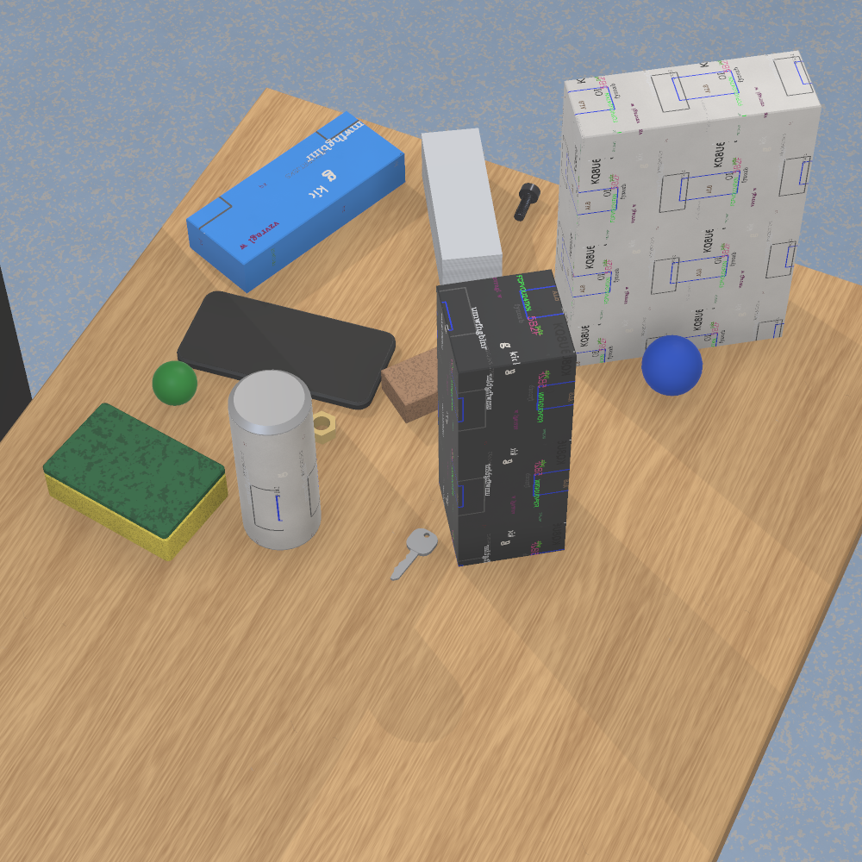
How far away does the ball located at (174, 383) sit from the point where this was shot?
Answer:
Around 1.57 metres
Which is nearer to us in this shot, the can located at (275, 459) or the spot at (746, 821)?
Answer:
The can located at (275, 459)
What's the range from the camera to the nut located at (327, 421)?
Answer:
Around 1.58 metres
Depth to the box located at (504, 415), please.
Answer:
Around 1.39 metres
